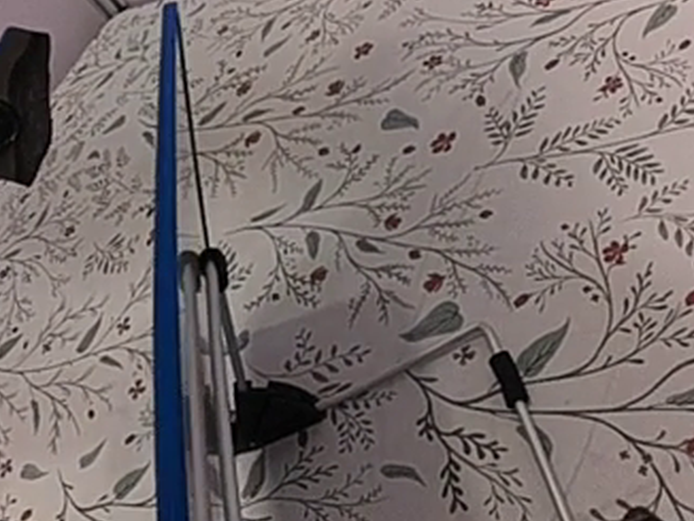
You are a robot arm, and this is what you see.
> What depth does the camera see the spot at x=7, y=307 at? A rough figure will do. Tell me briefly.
The estimated depth of the spot at x=7, y=307 from the camera is 24 inches.
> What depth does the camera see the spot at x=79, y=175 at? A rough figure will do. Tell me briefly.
The estimated depth of the spot at x=79, y=175 from the camera is 27 inches.
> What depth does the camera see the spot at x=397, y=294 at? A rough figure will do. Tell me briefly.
The estimated depth of the spot at x=397, y=294 from the camera is 15 inches.
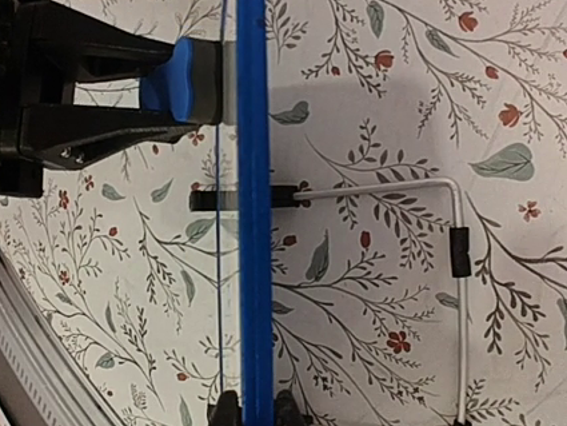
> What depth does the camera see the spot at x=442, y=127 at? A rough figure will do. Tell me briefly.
The estimated depth of the spot at x=442, y=127 from the camera is 9 inches.
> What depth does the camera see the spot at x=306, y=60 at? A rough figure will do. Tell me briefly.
The estimated depth of the spot at x=306, y=60 from the camera is 11 inches.
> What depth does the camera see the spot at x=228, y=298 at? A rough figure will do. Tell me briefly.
The estimated depth of the spot at x=228, y=298 from the camera is 12 inches.
